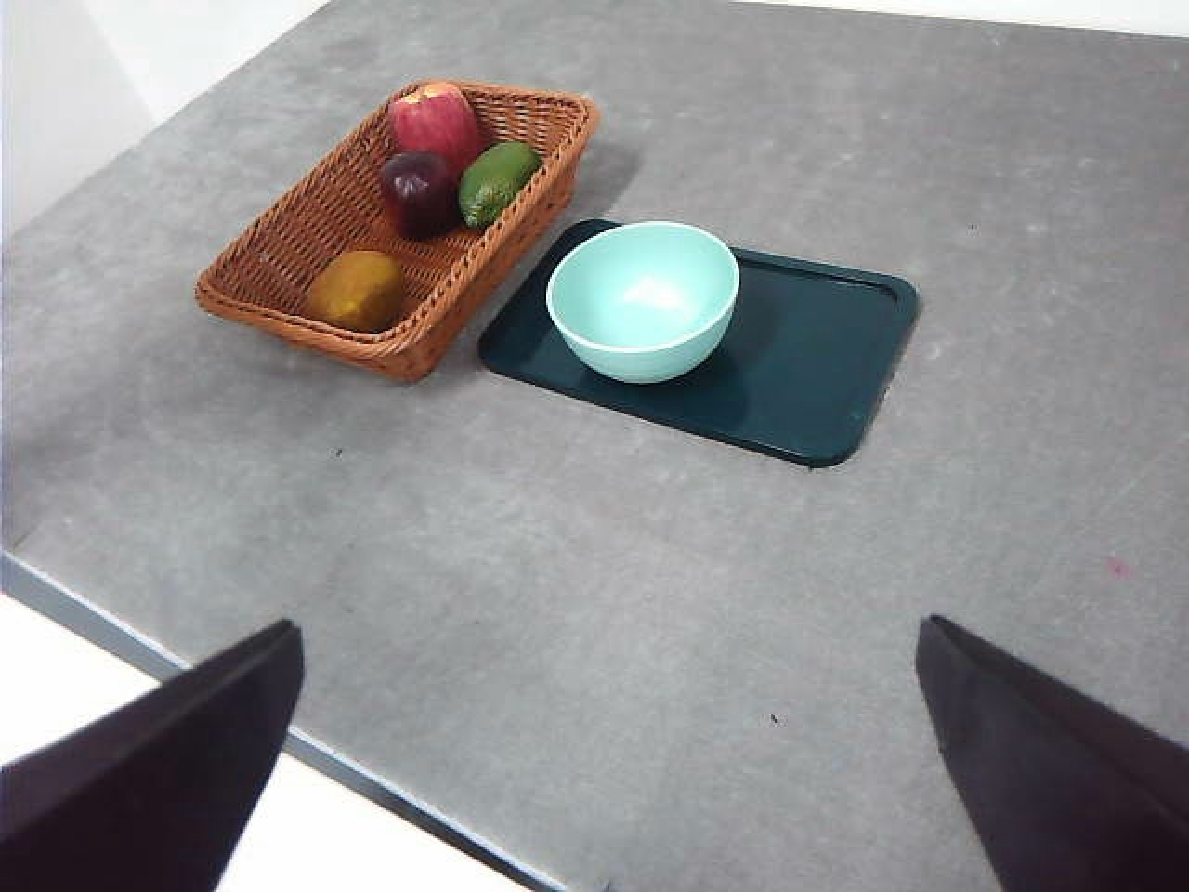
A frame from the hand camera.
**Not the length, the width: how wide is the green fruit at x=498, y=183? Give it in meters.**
0.042 meters

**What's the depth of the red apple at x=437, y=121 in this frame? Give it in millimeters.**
651 millimeters

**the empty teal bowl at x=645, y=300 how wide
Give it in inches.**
4.7 inches

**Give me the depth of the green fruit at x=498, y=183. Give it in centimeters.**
61.7 centimeters

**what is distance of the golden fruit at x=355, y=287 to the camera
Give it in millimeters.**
567 millimeters

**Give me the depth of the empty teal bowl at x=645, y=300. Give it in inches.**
22.3 inches

